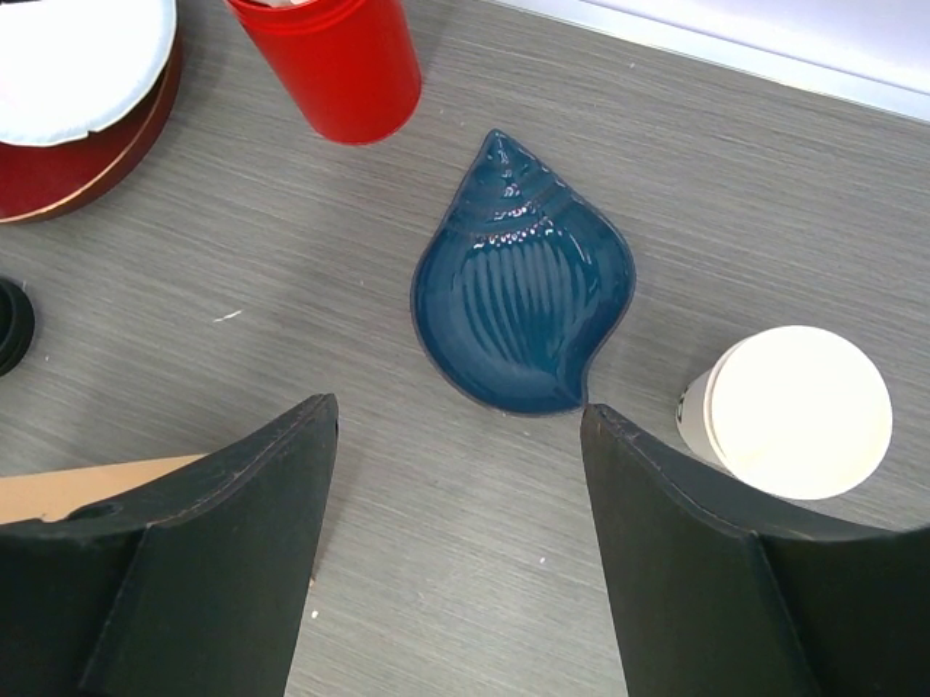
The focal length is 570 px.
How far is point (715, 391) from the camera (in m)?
0.294
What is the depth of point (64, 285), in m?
0.477
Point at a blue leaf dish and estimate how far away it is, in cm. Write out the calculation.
Location: (525, 279)
Edges: (469, 394), (576, 195)
Size in pixels = sqrt((576 - 469)^2 + (394 - 195)^2) = 226 px
True size: about 16.6 cm
Distance from the camera = focal length * true size / size in pixels = 570 * 16.6 / 226 = 41.9 cm
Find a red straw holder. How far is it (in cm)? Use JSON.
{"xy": [343, 57], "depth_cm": 37.1}
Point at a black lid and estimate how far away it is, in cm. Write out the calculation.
Location: (18, 318)
Edges: (17, 286), (17, 365)
Size in pixels = 365 - 286 = 79 px
True size: about 6.6 cm
Distance from the camera = focal length * true size / size in pixels = 570 * 6.6 / 79 = 47.6 cm
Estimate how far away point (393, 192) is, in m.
0.464
